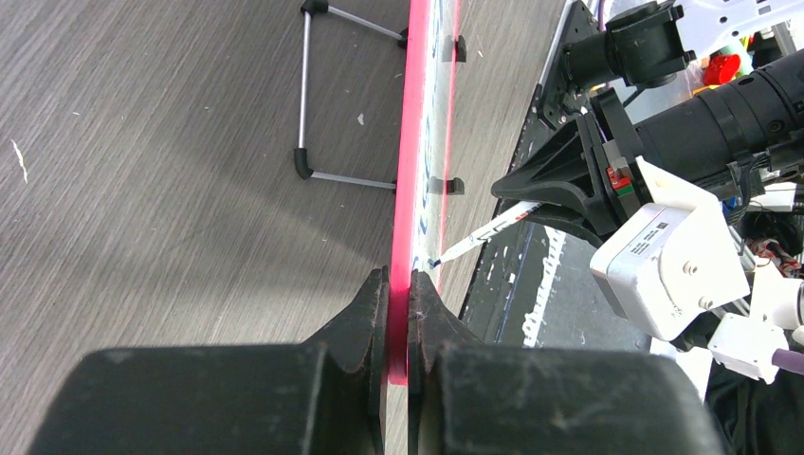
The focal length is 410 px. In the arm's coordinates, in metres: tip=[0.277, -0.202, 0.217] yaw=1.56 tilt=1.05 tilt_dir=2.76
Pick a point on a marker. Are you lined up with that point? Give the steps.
Marker: at (523, 209)
Where the gripper would land if lowered vertically: (256, 267)
Offset right in the picture: about 0.142 m
Offset up in the picture: about 0.042 m
Picture right, in the arm's axes = (cos(yaw), sin(yaw)) = (cos(1.56), sin(1.56)) = (0.011, 1.000)
Picture up, in the arm's axes = (-sin(yaw), cos(yaw)) = (-1.000, 0.011)
Move = offset right * picture right + offset up * picture up = 0.142 * (0.011, 1.000) + 0.042 * (-1.000, 0.011) = (-0.040, 0.142) m
Target = tip + move = (0.277, -0.202) + (-0.040, 0.142) = (0.237, -0.060) m
Distance to move = sqrt((-0.040)^2 + 0.142^2) = 0.148 m
Lined up (within 0.02 m)? 0.148 >= 0.02, so no
